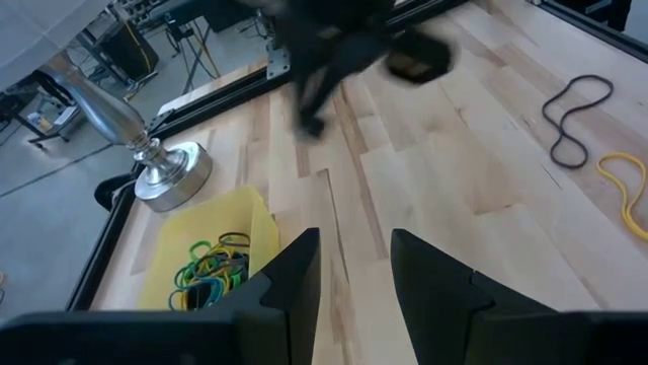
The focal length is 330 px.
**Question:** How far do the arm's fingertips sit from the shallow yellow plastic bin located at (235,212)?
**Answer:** approximately 11.7 in

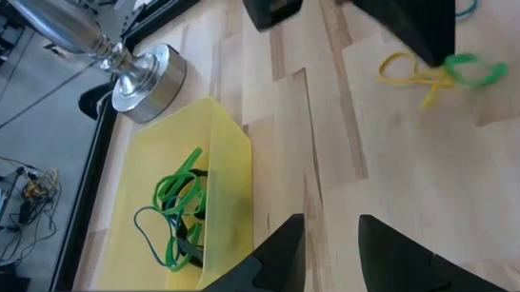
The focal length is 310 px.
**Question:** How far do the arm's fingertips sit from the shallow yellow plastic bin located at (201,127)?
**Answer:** approximately 10.6 in

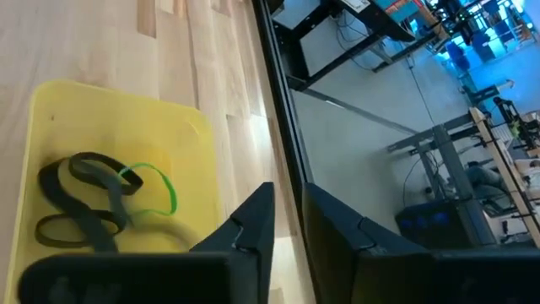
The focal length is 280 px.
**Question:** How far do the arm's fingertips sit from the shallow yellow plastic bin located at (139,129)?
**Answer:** approximately 7.7 in

